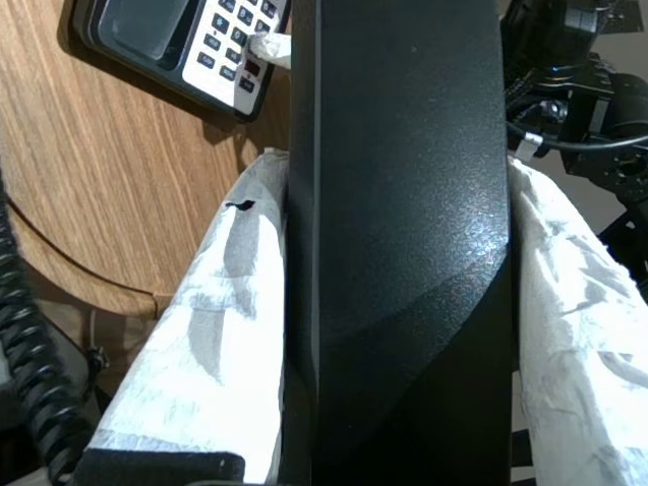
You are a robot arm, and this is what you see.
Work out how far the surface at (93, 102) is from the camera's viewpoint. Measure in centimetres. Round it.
~40 cm.

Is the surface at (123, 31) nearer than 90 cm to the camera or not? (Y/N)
Y.

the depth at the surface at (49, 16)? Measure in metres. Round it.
~0.37 m.

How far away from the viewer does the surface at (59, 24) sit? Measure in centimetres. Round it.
~37 cm.

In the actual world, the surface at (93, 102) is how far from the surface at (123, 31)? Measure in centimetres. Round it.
~5 cm.

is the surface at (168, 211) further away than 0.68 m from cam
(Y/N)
N.

